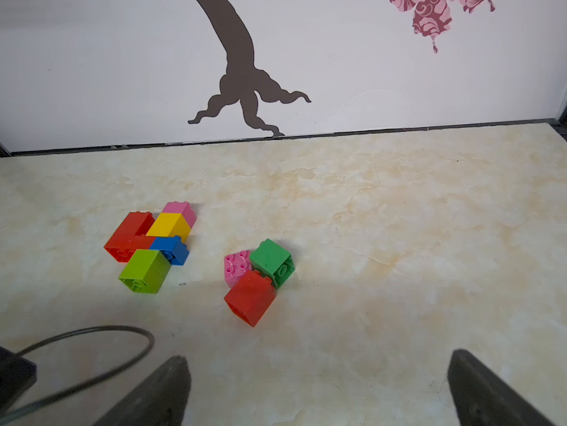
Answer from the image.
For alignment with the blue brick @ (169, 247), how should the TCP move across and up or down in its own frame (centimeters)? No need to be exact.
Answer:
The in-plane displacement from the gripper axis to the blue brick @ (169, 247) amounts to 19cm to the left and 10cm down.
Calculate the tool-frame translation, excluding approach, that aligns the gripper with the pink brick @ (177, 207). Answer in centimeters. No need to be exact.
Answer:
To line the gripper up with the pink brick @ (177, 207) in its own frame, it should move 20cm to the left and 7cm down.
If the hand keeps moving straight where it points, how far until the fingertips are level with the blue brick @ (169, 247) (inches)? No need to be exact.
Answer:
Roughly 9in.
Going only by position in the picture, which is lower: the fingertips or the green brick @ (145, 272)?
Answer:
The fingertips are lower in the picture.
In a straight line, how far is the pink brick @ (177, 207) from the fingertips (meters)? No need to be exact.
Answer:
Estimated at 0.36m.
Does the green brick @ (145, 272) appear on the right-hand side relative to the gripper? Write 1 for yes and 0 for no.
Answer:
0
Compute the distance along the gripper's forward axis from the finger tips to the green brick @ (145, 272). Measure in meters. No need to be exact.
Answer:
Around 0.19m forward.
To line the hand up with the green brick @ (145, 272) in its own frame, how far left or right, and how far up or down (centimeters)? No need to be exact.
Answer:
Move the gripper 20cm to the left and 11cm down.
